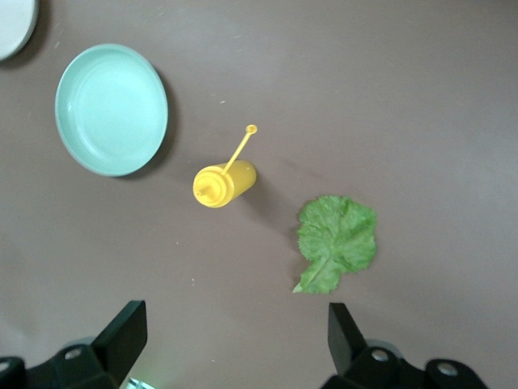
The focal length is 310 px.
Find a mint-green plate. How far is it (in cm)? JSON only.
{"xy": [111, 109], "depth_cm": 50.8}
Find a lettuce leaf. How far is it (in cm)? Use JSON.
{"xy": [335, 239], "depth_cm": 46.0}
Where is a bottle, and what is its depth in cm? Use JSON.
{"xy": [223, 182], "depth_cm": 33.4}
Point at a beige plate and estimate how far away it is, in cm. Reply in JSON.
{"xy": [13, 24], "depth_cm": 52.0}
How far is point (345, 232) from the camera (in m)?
0.453
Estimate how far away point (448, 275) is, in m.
0.440
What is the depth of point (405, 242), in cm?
44.7
